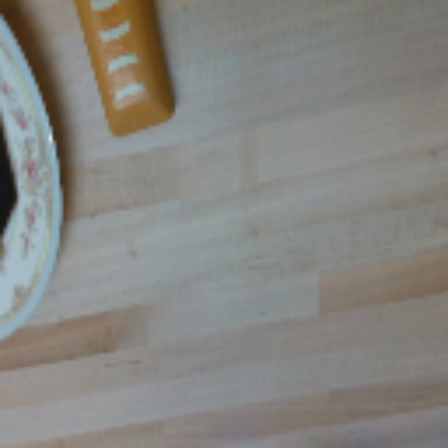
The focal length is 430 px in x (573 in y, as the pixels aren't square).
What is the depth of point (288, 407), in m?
0.448
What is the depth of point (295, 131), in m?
0.353
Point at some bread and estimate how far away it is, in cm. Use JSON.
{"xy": [127, 68], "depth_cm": 31.5}
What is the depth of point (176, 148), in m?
0.359
